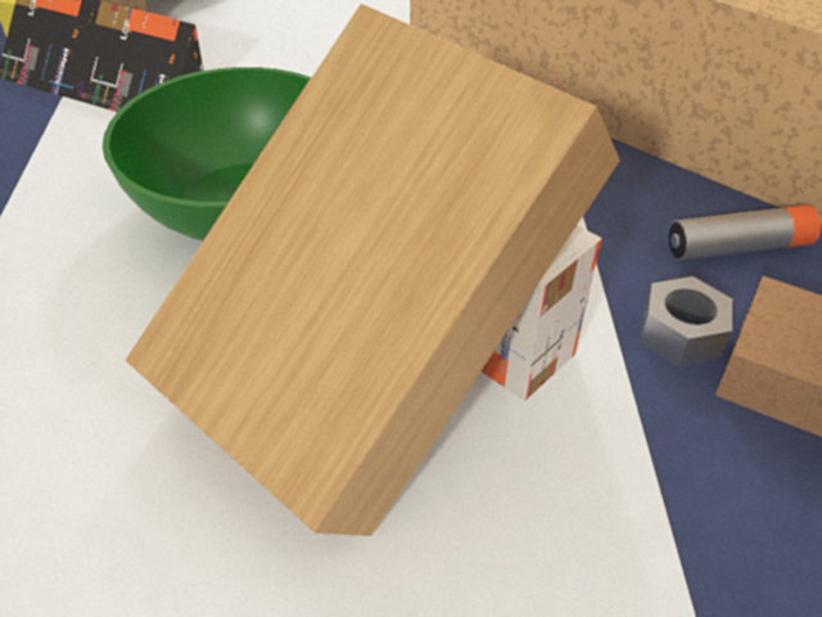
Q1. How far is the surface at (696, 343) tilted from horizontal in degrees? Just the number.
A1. 89

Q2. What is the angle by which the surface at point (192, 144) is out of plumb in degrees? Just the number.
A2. 40

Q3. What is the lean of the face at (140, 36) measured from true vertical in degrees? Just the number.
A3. 41

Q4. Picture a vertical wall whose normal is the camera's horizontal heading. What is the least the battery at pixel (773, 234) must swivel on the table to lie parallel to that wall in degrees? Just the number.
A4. 11

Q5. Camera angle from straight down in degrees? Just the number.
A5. 45

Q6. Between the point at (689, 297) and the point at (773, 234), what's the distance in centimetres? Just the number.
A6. 6

